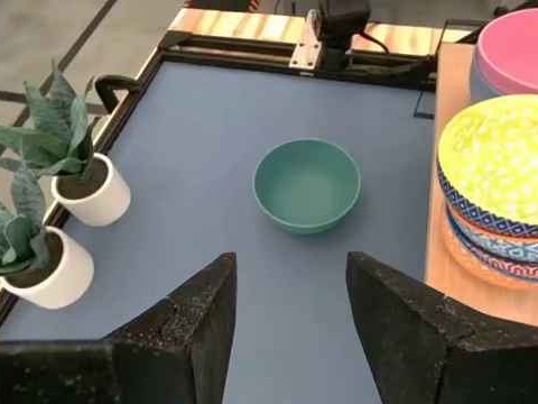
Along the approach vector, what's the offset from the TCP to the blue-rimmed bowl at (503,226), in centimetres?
12.8 cm
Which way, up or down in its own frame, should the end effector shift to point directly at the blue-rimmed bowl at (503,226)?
down
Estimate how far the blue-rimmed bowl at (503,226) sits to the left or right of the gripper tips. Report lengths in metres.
0.155 m to the right
